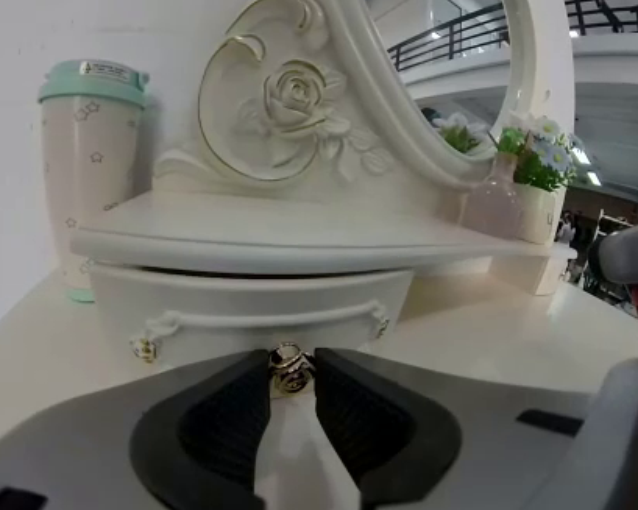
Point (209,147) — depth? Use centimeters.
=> 16.9 cm
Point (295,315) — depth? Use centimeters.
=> 11.0 cm
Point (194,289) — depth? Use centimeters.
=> 9.4 cm
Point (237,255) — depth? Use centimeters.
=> 8.7 cm
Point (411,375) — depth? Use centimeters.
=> 7.7 cm
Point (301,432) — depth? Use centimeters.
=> 11.0 cm
